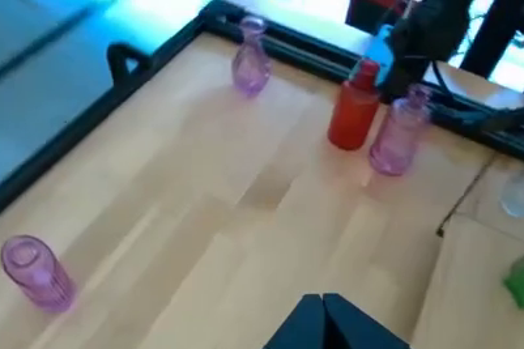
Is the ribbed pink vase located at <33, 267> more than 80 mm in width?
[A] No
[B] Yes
A
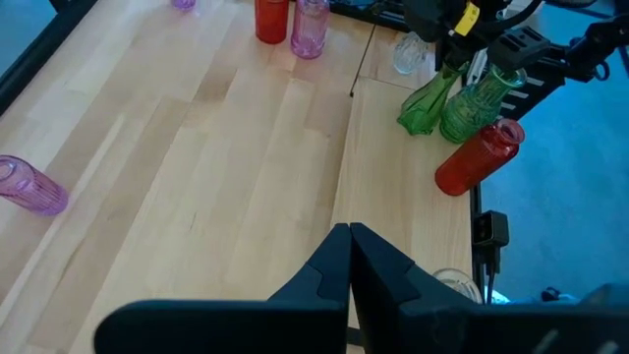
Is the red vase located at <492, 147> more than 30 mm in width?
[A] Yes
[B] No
A
